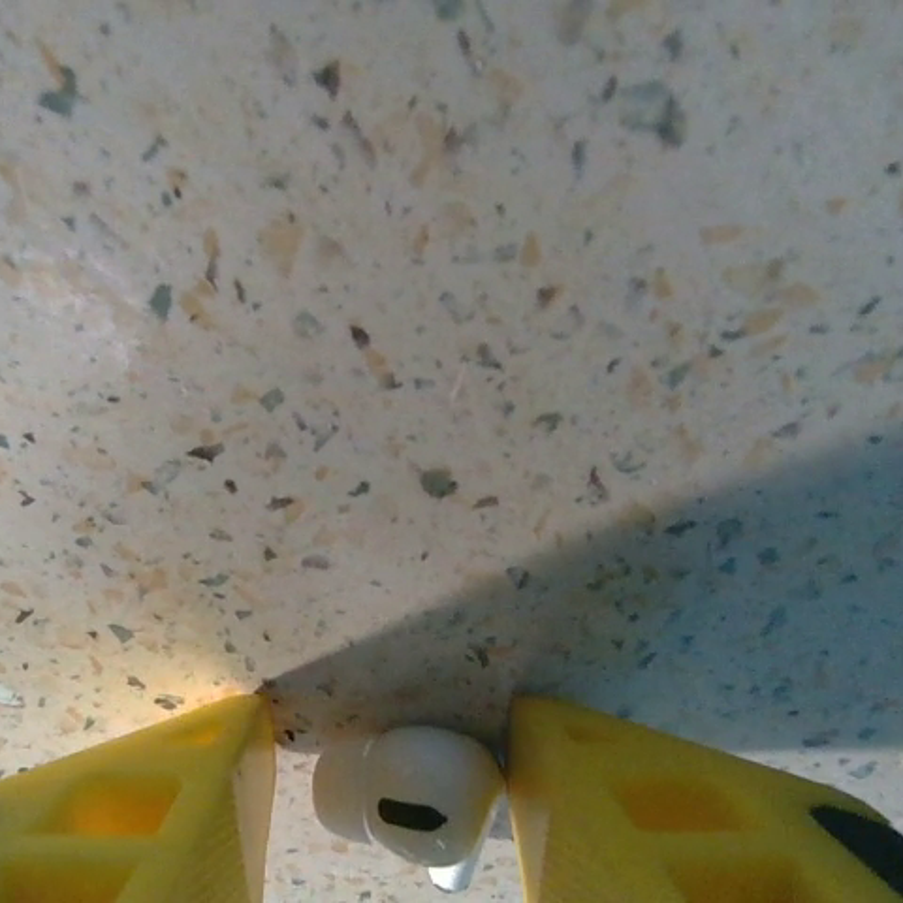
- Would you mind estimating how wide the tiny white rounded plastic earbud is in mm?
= 15
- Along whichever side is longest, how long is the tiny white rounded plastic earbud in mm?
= 22
